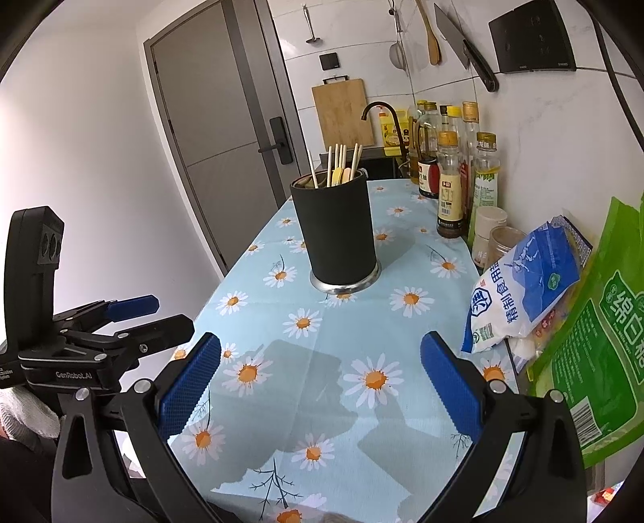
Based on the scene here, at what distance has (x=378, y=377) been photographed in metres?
0.246

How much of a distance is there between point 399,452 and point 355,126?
1.269 metres

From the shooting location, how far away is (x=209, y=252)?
1.823 metres

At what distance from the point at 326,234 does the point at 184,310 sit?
64.86 inches

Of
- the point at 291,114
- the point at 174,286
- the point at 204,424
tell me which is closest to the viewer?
the point at 204,424

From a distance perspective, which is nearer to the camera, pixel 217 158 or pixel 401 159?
pixel 401 159

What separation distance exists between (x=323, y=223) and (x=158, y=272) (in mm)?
1507

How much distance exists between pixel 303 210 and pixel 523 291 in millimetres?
292

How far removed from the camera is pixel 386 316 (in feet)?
1.044

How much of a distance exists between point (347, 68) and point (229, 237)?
1369 millimetres

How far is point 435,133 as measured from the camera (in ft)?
1.649

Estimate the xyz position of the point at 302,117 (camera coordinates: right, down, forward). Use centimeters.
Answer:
(-9.2, -78.2, 112.4)

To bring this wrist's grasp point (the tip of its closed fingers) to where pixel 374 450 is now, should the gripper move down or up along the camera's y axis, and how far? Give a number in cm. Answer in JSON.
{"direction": "down", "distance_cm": 13.5}

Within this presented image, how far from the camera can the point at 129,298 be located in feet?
3.744

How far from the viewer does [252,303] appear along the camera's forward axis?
1.308 ft

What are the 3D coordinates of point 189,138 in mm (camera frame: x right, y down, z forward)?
(-847, -837, 1289)

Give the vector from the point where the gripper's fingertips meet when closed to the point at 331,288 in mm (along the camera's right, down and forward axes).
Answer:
(16, -3, 252)

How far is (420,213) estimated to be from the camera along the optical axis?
539 mm

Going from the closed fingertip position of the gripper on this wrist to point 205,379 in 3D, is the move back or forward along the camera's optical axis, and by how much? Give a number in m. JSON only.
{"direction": "back", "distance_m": 0.038}

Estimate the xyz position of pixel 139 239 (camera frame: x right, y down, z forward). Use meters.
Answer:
(-1.113, -0.171, 1.227)

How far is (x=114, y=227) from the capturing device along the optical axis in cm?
104.1

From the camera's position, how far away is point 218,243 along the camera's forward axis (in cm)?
177.6

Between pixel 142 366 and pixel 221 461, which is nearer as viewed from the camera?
pixel 221 461

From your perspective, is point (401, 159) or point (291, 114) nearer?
point (401, 159)

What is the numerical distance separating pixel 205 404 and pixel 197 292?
1688 mm

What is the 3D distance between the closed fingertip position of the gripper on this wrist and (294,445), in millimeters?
160

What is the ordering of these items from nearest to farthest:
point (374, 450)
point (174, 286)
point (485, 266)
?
1. point (374, 450)
2. point (485, 266)
3. point (174, 286)
